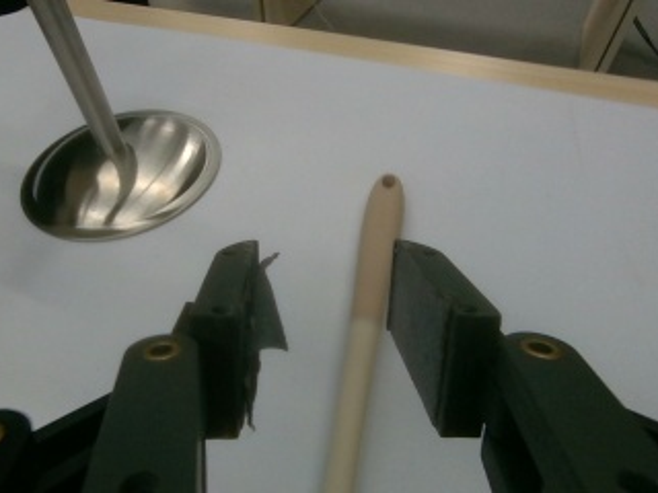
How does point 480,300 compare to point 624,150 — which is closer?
point 480,300

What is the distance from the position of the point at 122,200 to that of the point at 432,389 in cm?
27.1

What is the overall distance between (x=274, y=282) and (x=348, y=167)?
111 millimetres

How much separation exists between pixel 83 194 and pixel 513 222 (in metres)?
0.284

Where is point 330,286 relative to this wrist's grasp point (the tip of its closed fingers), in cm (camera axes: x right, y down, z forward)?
(0.2, 1.6, 14.2)

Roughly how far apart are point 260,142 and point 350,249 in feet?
0.413

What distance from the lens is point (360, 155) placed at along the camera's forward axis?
1.087 ft

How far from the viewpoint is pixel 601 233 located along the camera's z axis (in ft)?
0.923

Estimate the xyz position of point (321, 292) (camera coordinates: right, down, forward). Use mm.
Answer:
(-5, 26, 251)

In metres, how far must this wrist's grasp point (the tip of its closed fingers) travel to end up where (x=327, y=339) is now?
0.127

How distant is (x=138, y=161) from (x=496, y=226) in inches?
9.82

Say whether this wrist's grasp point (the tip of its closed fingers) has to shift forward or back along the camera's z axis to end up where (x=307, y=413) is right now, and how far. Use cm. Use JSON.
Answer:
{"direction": "forward", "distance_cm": 9.3}

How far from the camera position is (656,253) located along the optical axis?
0.885ft

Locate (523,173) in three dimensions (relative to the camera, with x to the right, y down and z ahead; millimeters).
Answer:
(131, -50, 318)

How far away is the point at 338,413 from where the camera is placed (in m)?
0.202

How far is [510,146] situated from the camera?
13.30 inches

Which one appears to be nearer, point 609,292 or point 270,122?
point 609,292

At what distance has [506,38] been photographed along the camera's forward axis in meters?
1.936

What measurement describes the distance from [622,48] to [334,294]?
81.17 inches

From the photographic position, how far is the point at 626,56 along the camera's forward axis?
176.5 centimetres

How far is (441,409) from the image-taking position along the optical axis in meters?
0.079

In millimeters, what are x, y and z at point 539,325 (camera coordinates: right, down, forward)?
(107, 40, 238)

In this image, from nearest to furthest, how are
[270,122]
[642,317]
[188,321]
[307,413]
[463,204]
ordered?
1. [188,321]
2. [307,413]
3. [642,317]
4. [463,204]
5. [270,122]

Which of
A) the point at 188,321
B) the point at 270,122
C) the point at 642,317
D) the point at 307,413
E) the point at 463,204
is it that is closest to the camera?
the point at 188,321

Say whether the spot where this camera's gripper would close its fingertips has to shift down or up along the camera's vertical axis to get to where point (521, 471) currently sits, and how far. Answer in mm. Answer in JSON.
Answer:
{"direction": "down", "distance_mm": 25}

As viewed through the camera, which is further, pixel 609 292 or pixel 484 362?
pixel 609 292

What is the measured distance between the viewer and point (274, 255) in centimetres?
26.8
